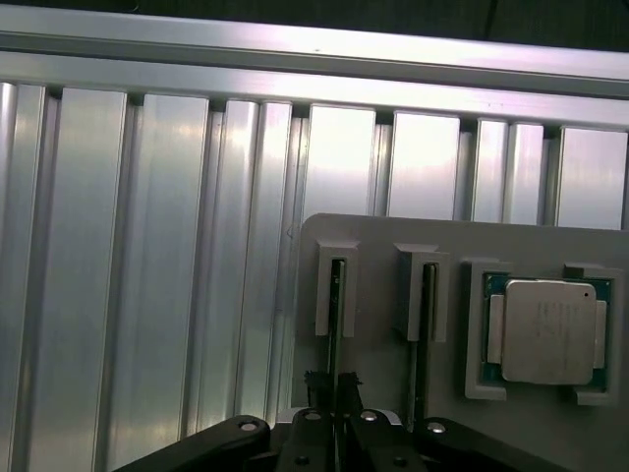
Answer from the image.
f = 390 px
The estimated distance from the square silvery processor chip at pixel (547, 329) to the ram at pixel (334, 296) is 8.9 cm.
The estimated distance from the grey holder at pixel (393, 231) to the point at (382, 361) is 5.8 cm.
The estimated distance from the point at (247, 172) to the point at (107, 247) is 7.5 cm.
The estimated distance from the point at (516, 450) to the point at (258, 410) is 12.2 cm.
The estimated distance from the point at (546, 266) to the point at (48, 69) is 25.1 cm.
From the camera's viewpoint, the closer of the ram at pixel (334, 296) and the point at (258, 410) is the ram at pixel (334, 296).
